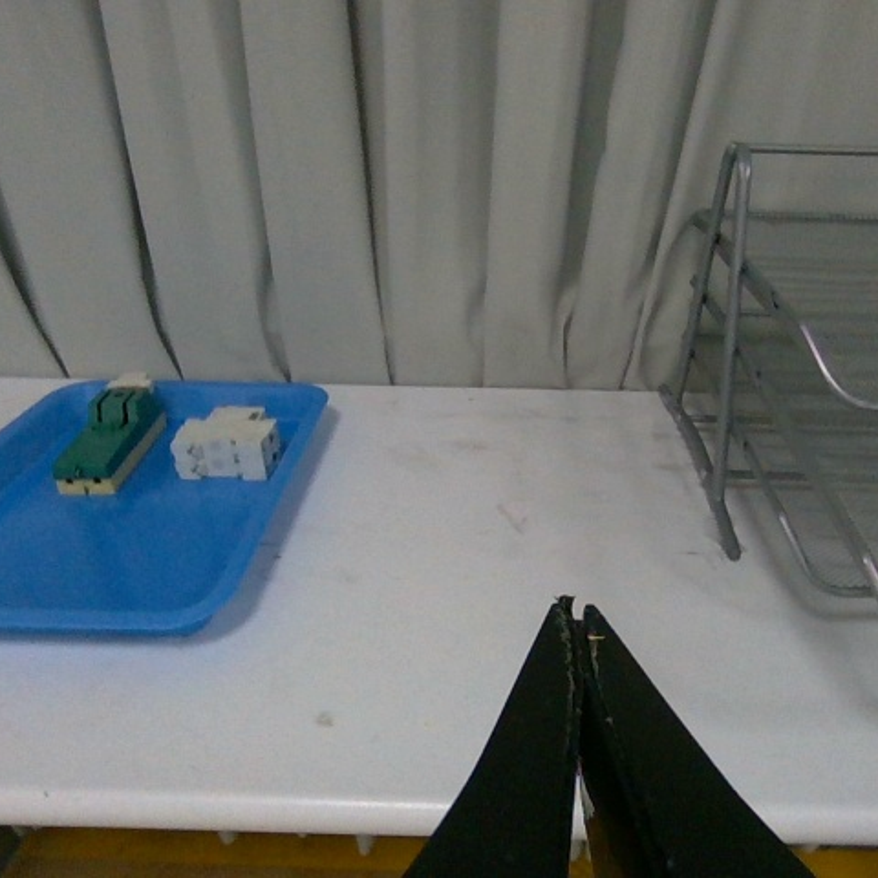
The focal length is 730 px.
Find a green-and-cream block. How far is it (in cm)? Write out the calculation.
Location: (108, 436)
Opposite edges: (67, 495), (151, 384)
Apparent size = √((151 - 67)² + (495 - 384)²) = 139 px
Actual size ≈ 12.2 cm
Distance = focal length · actual size / apparent size = 730 · 12.2 / 139 = 64.1 cm
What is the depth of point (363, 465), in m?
0.634
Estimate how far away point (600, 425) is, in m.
0.702
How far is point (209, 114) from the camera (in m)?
0.605
